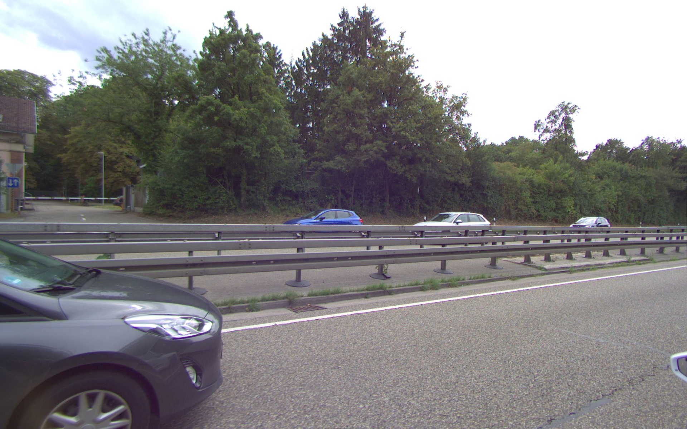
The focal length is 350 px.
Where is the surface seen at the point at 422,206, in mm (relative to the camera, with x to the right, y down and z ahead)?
(7050, -937, 32797)

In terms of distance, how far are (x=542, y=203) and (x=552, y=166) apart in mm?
6503

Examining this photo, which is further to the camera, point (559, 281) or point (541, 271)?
point (541, 271)

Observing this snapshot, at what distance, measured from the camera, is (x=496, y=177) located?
36961 mm

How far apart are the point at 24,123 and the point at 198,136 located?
2227cm

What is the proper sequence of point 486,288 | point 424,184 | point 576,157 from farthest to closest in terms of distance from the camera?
point 576,157, point 424,184, point 486,288

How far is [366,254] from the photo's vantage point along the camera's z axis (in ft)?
24.5

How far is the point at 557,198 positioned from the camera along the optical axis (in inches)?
1741

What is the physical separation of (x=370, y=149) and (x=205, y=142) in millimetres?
12072

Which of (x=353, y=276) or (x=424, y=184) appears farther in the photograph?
(x=424, y=184)

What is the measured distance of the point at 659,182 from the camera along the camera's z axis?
189ft

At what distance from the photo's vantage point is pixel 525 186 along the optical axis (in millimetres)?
40231

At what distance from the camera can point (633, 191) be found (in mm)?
57545

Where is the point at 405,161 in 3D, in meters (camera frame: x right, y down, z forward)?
(5.43, -4.94, 32.37)

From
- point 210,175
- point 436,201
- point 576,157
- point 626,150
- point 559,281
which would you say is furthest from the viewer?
point 626,150

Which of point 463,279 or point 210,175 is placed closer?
point 463,279

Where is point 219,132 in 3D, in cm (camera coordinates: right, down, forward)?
(-714, -459, 1986)

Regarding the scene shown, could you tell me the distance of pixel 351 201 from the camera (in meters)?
28.1

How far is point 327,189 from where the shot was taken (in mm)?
27600

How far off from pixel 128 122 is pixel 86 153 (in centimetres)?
3065

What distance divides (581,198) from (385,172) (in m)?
34.1

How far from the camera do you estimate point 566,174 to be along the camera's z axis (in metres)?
43.5

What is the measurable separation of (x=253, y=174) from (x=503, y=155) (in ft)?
212
